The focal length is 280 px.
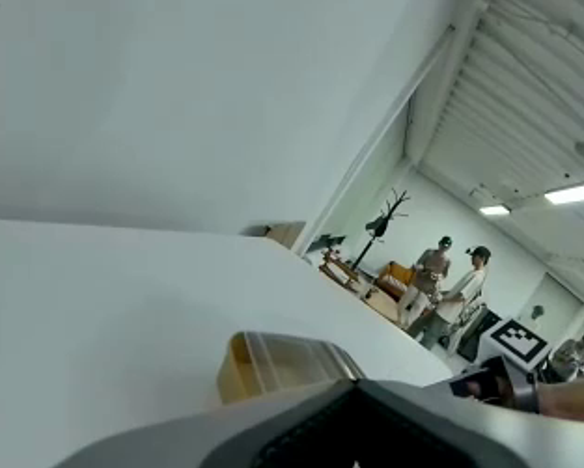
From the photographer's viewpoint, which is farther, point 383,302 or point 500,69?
point 383,302

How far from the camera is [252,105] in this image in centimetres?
66.2

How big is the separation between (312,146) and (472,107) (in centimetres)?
257.7

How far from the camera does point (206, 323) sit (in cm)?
33.7

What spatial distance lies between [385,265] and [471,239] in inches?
59.75

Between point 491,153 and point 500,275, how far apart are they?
212.9cm

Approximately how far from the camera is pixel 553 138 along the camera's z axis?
1.884m

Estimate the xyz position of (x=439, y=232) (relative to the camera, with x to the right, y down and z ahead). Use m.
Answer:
(2.366, -0.048, 4.128)

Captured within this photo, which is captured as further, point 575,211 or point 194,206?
point 575,211

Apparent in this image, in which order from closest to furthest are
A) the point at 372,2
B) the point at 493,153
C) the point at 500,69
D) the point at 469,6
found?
the point at 372,2
the point at 469,6
the point at 500,69
the point at 493,153

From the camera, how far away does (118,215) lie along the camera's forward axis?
1.735 ft

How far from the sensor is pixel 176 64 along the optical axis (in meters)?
0.435

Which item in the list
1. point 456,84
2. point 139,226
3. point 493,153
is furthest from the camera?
point 493,153

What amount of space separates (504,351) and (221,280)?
15.88 inches

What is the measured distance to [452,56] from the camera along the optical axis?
179.9 centimetres

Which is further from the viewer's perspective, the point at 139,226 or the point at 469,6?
the point at 469,6

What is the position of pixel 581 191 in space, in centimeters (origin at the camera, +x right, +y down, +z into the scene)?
(250.0, -43.2, 165.2)

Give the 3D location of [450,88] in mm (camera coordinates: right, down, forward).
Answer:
(1594, -1588, 2480)

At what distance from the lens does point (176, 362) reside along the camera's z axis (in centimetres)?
25.8

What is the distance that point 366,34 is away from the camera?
832mm

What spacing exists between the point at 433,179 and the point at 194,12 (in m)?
4.554

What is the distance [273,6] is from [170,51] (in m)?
0.236

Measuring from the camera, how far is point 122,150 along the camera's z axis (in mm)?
457
